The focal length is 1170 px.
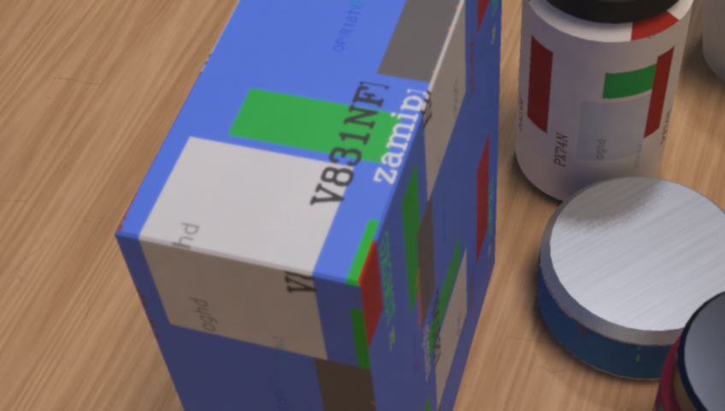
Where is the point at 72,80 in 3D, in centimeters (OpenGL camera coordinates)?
(-15.2, 6.5, -61.2)

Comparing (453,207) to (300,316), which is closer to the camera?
(300,316)

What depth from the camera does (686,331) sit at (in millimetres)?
380

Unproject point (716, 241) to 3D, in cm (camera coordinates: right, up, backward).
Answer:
(14.4, -1.5, -47.6)

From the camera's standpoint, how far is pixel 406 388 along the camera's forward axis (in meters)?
0.361

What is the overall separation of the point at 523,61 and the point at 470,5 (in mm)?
155

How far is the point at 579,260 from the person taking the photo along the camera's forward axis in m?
0.476

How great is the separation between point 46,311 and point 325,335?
261 millimetres

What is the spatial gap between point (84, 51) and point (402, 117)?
1.187 ft

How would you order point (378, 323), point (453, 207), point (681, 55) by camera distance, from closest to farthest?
point (378, 323) → point (453, 207) → point (681, 55)

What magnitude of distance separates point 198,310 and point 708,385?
0.542ft

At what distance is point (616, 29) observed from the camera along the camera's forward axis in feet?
1.473

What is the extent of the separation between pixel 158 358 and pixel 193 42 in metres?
0.195

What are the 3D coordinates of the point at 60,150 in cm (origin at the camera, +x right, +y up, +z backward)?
(-15.0, 2.7, -58.2)

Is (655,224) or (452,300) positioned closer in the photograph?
(452,300)

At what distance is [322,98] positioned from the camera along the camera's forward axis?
31.2 cm

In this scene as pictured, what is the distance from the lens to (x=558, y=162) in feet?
1.685

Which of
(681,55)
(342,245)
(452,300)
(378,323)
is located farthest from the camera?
(681,55)

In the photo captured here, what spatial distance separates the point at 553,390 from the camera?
47.9 cm

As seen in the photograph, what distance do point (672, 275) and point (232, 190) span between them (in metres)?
0.236

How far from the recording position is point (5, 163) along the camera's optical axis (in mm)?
579

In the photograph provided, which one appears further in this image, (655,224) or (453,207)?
(655,224)

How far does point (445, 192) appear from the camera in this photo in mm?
362
